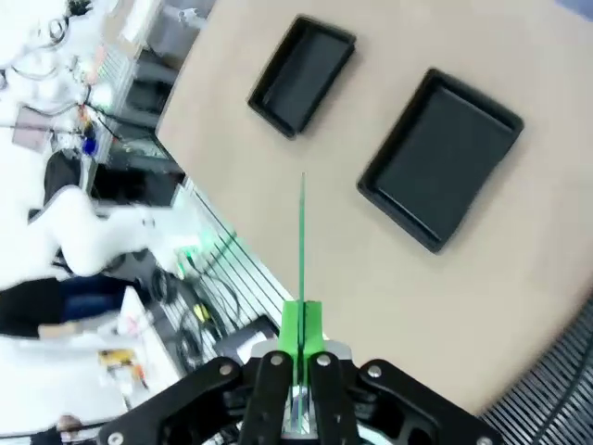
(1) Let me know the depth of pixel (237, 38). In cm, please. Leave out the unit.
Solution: 62.4
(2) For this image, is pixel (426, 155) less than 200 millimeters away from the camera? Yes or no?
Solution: No.
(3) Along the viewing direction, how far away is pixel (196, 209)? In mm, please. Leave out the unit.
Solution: 931
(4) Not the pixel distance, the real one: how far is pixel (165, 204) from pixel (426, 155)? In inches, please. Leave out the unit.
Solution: 96.1
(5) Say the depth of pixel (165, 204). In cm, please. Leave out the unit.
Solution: 251.0
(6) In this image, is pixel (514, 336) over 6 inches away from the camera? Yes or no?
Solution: Yes.
